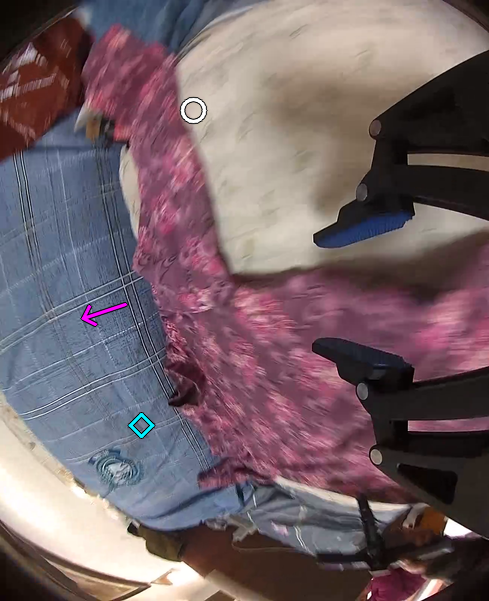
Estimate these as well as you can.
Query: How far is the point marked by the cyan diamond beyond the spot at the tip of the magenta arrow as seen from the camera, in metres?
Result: 0.084 m.
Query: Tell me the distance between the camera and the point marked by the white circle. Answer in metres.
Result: 0.171 m.
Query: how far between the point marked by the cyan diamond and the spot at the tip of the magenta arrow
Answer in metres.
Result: 0.232 m.
